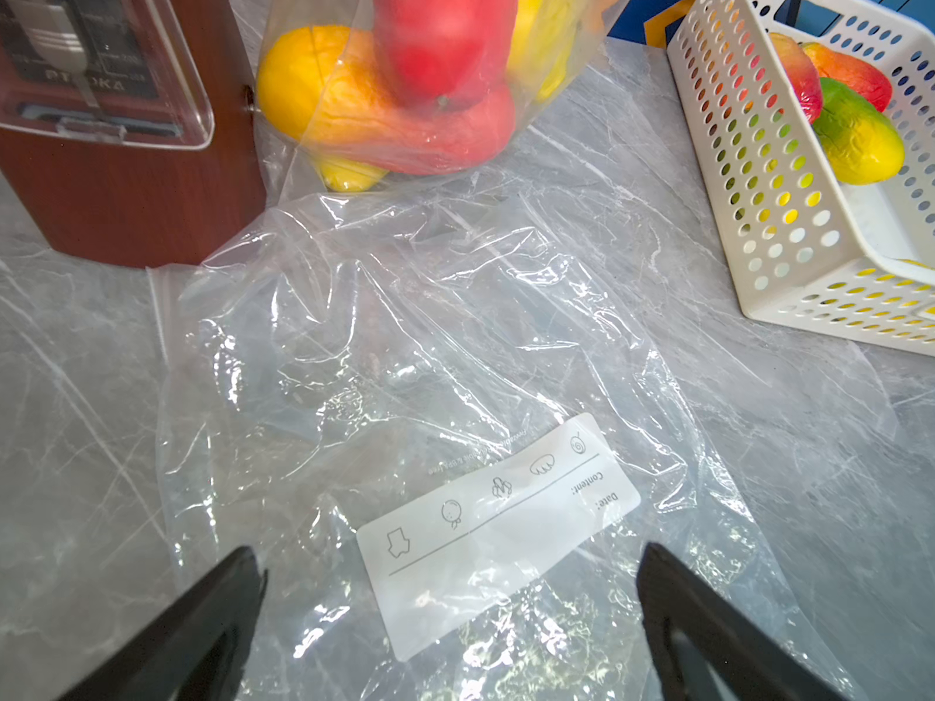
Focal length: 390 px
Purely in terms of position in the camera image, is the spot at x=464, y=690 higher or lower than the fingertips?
lower

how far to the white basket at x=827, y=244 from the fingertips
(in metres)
0.28 meters

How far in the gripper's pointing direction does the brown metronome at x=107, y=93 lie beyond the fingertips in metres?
0.10 meters

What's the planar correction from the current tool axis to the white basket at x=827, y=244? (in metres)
right: 0.22 meters; up: 0.03 meters

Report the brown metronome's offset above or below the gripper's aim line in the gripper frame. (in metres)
up: 0.10 meters

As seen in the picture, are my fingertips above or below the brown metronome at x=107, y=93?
below

